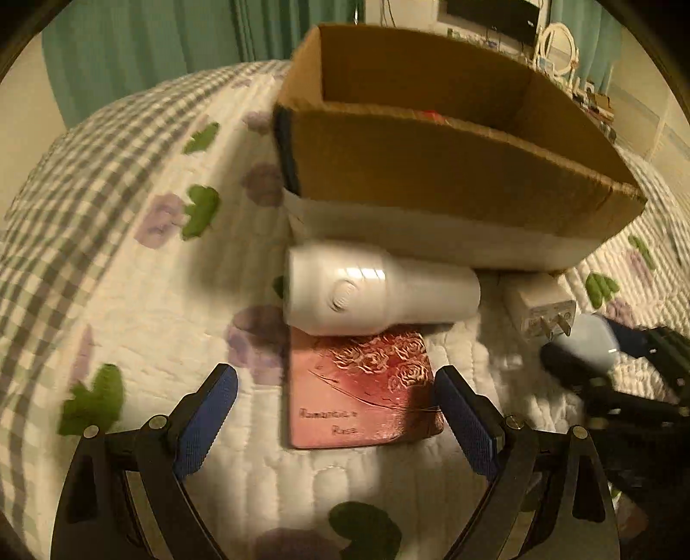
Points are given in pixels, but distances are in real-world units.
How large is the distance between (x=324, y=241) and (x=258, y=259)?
6.0 centimetres

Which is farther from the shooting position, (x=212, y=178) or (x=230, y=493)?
(x=212, y=178)

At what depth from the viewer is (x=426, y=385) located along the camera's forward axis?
0.120 metres

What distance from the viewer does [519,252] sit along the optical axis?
0.121 meters

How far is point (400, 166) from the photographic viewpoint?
3.20 inches

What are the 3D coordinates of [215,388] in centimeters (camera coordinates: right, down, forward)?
(-4.6, 3.6, 9.0)

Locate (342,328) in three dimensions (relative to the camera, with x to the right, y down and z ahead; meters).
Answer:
(0.003, 0.014, 0.109)

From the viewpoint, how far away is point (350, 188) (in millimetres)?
93

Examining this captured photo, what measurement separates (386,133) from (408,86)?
0.657ft

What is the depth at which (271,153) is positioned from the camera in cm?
19.9

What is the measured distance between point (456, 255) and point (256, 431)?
0.131 metres

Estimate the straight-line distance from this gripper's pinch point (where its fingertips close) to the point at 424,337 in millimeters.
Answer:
53

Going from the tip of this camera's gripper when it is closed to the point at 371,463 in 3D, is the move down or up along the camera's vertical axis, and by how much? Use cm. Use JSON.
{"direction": "down", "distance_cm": 4.0}

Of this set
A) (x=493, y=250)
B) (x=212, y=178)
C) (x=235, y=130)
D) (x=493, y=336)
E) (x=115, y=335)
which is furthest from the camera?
(x=235, y=130)

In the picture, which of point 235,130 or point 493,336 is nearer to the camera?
point 493,336

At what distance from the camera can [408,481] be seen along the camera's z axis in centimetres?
9.7

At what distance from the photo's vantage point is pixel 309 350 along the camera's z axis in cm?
12.4

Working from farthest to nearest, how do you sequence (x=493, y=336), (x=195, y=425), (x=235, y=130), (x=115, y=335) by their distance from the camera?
(x=235, y=130)
(x=493, y=336)
(x=115, y=335)
(x=195, y=425)

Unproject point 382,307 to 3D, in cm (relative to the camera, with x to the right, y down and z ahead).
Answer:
(1.9, 0.5, 10.7)

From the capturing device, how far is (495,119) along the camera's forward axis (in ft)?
0.666

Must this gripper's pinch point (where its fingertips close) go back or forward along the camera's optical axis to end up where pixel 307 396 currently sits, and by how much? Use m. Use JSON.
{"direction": "back", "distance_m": 0.020}

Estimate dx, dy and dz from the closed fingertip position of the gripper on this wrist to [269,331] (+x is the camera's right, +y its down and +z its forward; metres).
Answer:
(-0.033, -0.016, 0.003)

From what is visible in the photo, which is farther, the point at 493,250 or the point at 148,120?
the point at 148,120

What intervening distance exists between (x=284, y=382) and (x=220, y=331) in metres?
0.043

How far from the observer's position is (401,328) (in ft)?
0.451

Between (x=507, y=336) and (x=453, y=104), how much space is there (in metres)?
0.230

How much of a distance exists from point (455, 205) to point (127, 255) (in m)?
0.183
